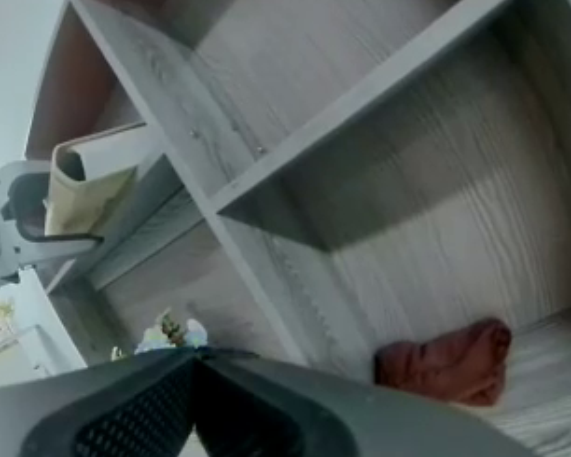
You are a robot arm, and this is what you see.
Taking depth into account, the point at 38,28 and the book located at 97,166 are 65cm apart.
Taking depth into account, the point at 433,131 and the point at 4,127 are 126cm apart.
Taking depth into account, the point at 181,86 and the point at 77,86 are 22cm apart.
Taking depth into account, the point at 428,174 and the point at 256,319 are 30cm apart.
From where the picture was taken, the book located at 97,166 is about 20cm away.
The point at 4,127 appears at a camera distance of 66cm.
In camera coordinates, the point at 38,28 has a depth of 41cm.
